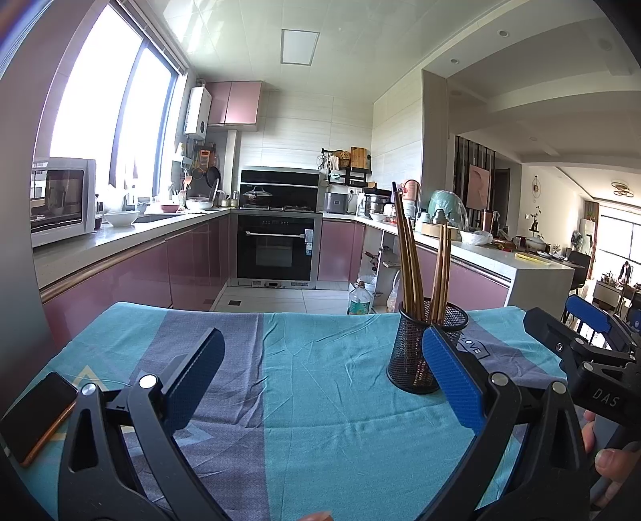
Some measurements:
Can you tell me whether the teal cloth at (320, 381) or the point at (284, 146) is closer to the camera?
the teal cloth at (320, 381)
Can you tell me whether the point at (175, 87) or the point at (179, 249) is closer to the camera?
the point at (179, 249)
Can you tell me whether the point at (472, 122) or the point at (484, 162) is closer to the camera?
the point at (472, 122)
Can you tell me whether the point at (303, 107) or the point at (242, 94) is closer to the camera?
the point at (242, 94)
